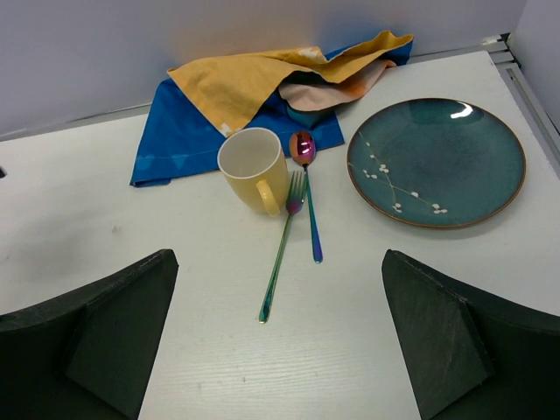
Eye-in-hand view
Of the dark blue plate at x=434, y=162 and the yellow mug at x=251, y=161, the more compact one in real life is the yellow mug.
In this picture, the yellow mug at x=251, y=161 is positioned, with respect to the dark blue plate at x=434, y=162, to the left.
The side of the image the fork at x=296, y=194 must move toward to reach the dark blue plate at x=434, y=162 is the right.
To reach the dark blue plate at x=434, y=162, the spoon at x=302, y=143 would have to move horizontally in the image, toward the right.
